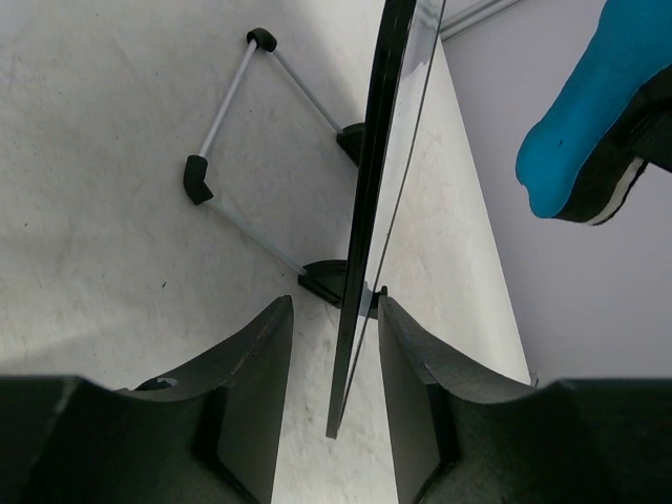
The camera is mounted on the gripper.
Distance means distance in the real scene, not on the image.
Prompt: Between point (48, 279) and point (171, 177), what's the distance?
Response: 7.7 centimeters

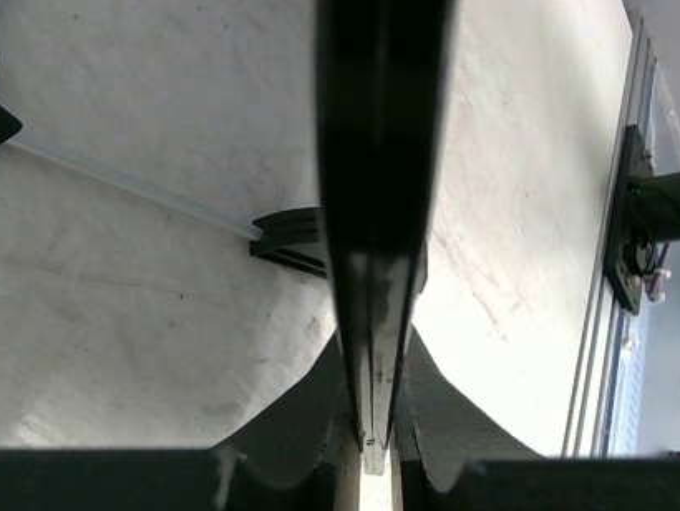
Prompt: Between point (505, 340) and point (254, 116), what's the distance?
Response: 21.0 centimeters

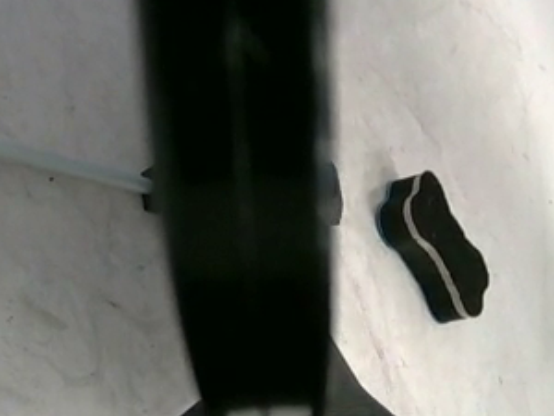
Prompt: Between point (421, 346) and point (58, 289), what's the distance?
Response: 18.9 centimeters

